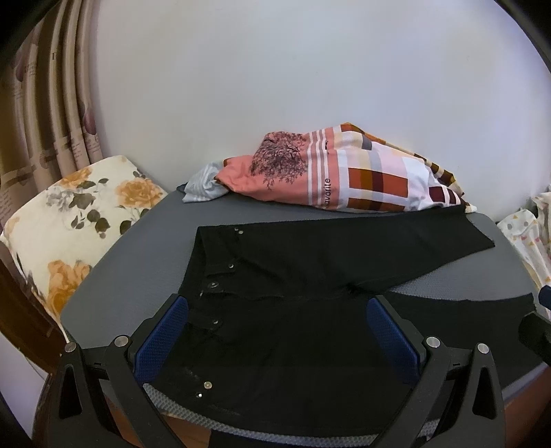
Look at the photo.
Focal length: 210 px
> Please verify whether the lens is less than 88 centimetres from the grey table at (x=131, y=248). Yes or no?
Yes.
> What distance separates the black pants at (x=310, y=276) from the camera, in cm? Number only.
33.8
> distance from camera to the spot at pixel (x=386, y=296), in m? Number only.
0.298
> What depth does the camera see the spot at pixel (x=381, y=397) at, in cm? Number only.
17.3
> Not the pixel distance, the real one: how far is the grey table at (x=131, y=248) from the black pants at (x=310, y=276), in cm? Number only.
43.1
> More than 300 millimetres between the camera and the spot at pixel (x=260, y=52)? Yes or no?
Yes.
